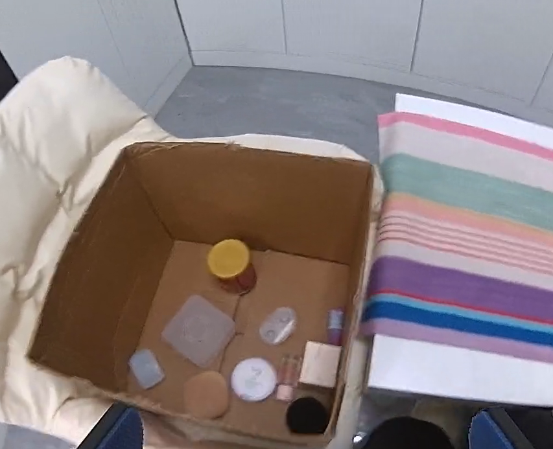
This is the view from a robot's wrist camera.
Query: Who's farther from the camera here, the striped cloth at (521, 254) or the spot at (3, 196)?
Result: striped cloth
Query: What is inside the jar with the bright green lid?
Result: No green lid; the jar's lid is yellow
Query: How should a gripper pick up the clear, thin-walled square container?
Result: Grip it gently by opposite sides so the thin plastic doesn't get crushed.
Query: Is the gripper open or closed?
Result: Open, fingers wide apart
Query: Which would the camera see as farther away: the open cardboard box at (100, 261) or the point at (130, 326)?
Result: point at (130, 326)
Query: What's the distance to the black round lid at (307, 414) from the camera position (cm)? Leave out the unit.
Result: 45
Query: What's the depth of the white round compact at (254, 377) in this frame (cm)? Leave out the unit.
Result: 48
